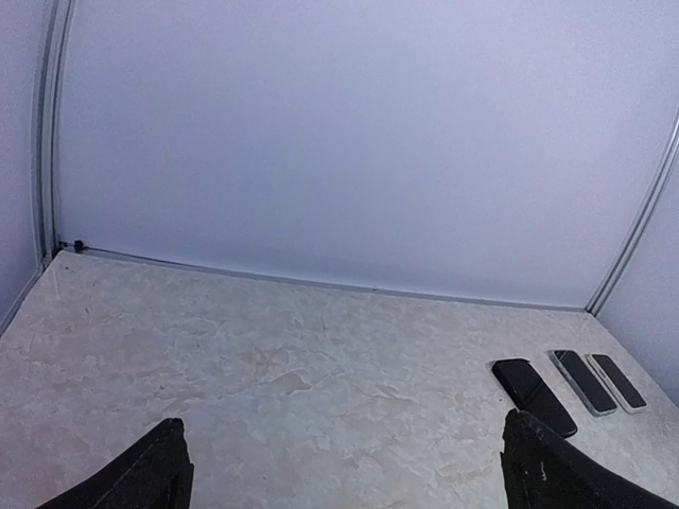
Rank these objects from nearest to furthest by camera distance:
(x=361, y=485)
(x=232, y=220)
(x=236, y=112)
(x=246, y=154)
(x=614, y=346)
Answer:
1. (x=361, y=485)
2. (x=236, y=112)
3. (x=246, y=154)
4. (x=232, y=220)
5. (x=614, y=346)

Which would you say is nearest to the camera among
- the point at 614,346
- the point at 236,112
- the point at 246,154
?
the point at 236,112

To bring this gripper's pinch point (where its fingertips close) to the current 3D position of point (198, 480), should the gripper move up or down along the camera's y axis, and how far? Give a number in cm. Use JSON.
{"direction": "down", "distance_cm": 13.4}

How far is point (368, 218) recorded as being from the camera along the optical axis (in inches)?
22.29

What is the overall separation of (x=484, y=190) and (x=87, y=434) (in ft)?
2.056

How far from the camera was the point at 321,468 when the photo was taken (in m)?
0.300

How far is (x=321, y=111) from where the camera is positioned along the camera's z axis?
46.8 centimetres

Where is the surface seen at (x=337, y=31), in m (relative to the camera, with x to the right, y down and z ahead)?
(-0.003, -0.283, 0.417)

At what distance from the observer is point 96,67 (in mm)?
361

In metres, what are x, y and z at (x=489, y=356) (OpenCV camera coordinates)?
(0.227, 0.154, 0.527)

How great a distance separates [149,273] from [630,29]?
94.2 centimetres

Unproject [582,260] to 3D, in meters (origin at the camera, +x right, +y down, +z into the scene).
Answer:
(0.561, 0.012, 0.745)

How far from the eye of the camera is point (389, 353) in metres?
0.473

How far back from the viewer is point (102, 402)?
0.280 m

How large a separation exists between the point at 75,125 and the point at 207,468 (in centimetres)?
44.1

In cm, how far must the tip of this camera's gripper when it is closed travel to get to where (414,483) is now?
27.8

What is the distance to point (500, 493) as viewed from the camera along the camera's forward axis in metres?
0.308

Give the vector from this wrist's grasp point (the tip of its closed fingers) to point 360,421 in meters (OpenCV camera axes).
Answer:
(0.019, 0.121, 0.268)

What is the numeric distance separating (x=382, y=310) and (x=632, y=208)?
688 mm

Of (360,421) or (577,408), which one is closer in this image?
(360,421)

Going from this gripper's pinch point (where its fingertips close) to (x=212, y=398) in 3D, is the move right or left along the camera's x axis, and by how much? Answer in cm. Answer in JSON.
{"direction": "left", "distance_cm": 12.6}

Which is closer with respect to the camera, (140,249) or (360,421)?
(360,421)

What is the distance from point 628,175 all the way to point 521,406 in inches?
23.49

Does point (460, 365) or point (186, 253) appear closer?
point (460, 365)

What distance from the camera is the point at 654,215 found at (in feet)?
2.310

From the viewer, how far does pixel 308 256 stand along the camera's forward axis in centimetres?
57.6

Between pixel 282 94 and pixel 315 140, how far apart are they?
0.077 meters
